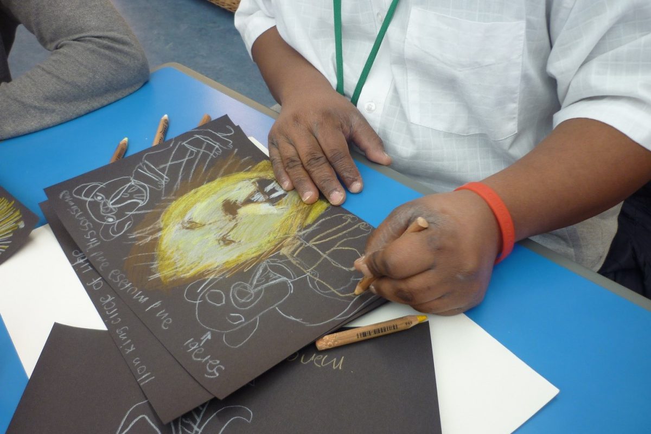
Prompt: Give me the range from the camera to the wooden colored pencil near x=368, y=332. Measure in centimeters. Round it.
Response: 46 centimeters.

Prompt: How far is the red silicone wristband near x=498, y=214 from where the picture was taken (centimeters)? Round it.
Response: 49 centimeters.

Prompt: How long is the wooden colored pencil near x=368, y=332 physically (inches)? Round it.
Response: 4 inches.

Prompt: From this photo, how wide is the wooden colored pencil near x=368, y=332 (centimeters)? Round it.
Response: 1 centimeter.

